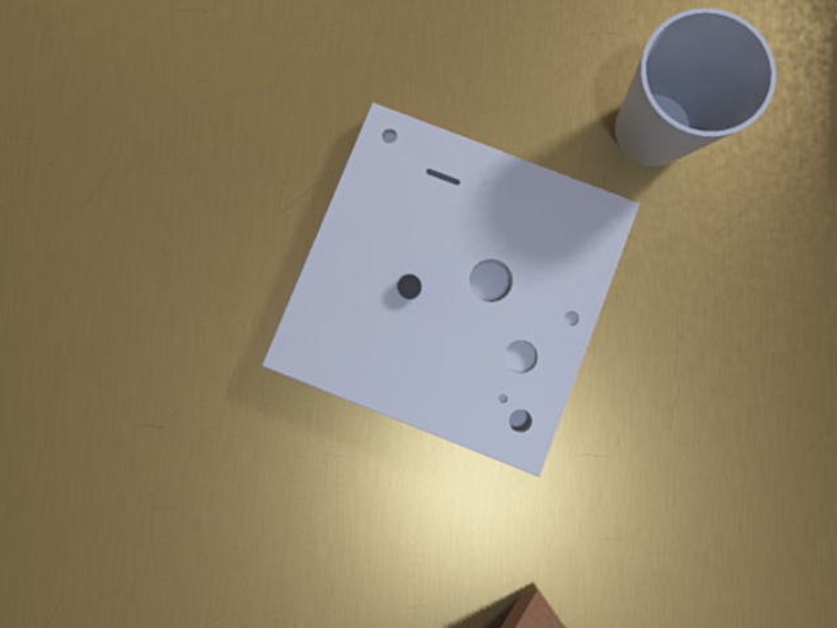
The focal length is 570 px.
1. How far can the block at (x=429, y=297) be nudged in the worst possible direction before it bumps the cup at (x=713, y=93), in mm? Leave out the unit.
35
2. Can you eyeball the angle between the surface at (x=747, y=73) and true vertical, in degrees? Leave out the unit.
8
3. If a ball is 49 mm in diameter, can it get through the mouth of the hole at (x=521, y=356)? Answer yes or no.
No.
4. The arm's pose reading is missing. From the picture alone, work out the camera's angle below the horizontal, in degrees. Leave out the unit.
84
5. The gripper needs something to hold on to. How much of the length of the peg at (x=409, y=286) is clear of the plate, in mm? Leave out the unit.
7
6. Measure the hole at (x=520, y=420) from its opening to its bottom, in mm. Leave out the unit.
15
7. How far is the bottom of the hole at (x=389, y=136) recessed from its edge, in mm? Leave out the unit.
8
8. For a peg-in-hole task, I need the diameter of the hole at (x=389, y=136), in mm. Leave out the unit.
12
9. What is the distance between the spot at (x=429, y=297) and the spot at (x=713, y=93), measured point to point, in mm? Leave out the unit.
253
